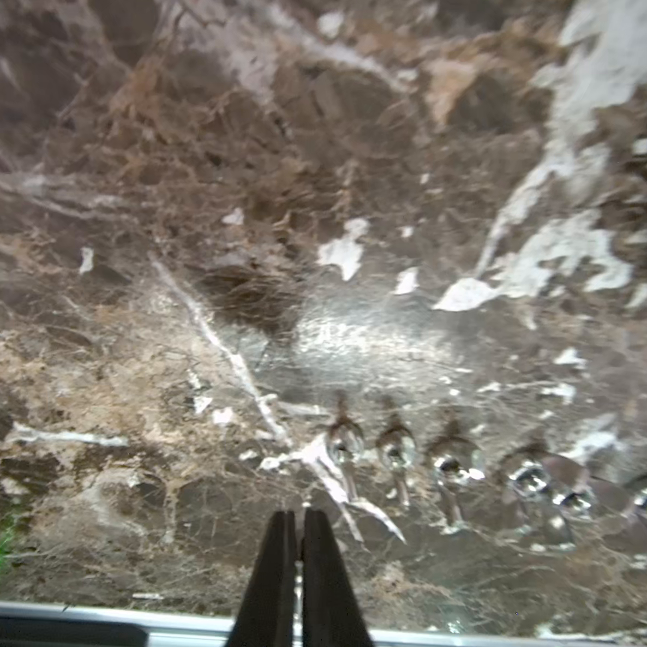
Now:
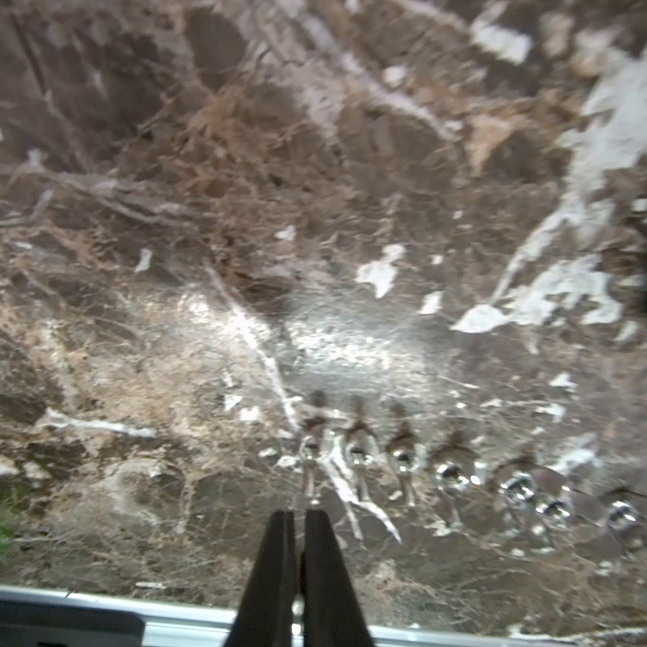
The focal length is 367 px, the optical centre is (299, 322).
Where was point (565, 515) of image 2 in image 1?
[586, 506]
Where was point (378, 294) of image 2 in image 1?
[345, 276]
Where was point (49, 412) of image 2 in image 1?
[17, 426]
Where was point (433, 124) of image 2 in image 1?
[383, 75]
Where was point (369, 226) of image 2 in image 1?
[325, 200]
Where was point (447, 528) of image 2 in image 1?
[452, 526]
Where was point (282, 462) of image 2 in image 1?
[265, 465]
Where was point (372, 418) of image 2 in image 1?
[357, 412]
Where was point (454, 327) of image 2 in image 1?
[436, 305]
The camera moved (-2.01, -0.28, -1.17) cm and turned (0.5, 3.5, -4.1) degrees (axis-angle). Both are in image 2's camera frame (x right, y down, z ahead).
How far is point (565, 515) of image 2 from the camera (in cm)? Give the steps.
Same point in image 1: (586, 506)
Lens distortion: small, but non-square pixels can throw off triangulation
Depth by eye ≈ 19.4 cm
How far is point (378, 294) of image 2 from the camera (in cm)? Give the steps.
Same point in image 1: (345, 276)
Lens distortion: small
Without the rotation = (345, 276) rotated by (-0.5, -3.5, 4.1) degrees = (325, 282)
Disparity in x = 325 - 378 = -53 px
Pixels from centre = 325 - 299 = 26 px
Depth = (focal length · move right - pixels from centre · move ahead) / disparity = (367 · (-2.01) - 26 · (-1.17)) / (-53) = (-737.67 - (-30.42)) / (-53) = -707.25 / (-53) = 13.3 cm
